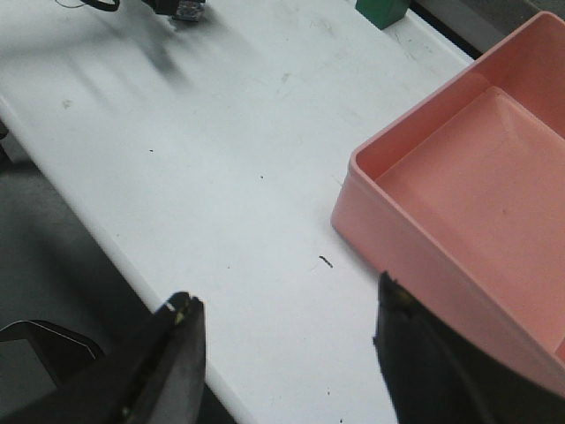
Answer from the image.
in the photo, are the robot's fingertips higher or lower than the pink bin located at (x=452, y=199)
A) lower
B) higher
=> A
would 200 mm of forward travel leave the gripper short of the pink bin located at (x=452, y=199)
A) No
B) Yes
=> B
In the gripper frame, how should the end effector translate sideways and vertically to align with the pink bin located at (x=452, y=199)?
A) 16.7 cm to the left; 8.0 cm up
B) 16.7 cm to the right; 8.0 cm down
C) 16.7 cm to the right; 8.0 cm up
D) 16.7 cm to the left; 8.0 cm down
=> B
